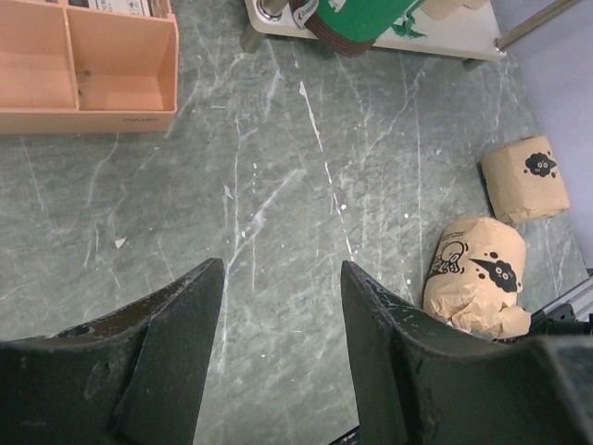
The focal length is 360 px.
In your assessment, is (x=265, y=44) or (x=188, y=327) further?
(x=265, y=44)

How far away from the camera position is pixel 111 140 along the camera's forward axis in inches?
13.78

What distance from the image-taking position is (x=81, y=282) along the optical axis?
31.5 cm

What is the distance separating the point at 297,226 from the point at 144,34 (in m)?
0.25

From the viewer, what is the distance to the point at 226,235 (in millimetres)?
388

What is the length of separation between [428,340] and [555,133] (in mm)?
955

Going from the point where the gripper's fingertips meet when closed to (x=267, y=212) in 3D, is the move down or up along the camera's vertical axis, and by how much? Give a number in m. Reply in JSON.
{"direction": "up", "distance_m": 0.033}

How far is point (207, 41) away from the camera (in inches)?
16.68

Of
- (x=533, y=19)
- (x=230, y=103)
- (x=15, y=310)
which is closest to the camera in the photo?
(x=15, y=310)

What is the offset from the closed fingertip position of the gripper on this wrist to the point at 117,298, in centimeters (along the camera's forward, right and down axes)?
(17.7, -16.2, 4.7)

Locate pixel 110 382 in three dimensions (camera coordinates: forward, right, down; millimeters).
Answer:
(62, -32, 27)

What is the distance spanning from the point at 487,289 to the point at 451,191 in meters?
0.21

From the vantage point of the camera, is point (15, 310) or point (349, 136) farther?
point (349, 136)

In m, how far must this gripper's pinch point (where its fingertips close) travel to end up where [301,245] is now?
0.28

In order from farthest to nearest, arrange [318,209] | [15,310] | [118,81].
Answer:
[318,209] > [118,81] > [15,310]

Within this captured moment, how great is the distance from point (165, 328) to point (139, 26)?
0.31 m

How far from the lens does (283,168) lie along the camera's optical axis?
1.444 feet

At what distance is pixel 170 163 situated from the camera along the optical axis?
374 mm

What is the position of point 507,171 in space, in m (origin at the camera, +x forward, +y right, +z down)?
(0.575, 0.338, -0.085)

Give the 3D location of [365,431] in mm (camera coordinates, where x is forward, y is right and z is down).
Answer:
(99, 19, 57)

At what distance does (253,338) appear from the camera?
0.38m

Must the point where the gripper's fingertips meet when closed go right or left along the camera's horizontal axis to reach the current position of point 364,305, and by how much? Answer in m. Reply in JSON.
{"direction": "right", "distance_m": 0.017}

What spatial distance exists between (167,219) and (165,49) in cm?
16.1

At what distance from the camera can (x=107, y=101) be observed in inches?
13.93

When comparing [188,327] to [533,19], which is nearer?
[188,327]

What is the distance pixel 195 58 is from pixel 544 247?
2.299 feet

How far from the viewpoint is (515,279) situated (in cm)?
44.4
